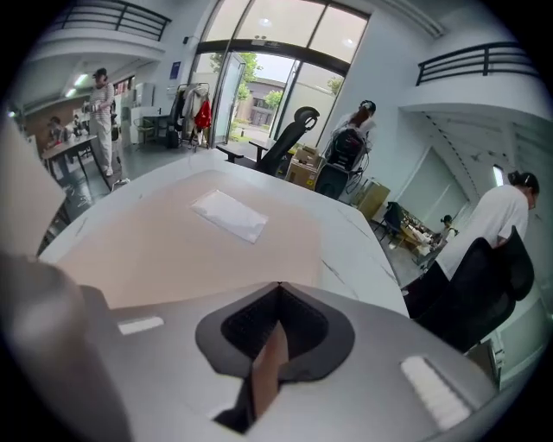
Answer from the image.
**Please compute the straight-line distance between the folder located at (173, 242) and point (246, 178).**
Straight line: 28 cm.

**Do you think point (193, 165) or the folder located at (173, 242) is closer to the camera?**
the folder located at (173, 242)

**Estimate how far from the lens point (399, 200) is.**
That's 243 cm.

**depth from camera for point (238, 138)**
299 cm, roughly.

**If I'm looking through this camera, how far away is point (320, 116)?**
Maybe 216 cm.

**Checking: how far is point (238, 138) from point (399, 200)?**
approx 430 cm

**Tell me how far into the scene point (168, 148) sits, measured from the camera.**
Maybe 226 cm.

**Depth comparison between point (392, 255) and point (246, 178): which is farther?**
That would be point (392, 255).

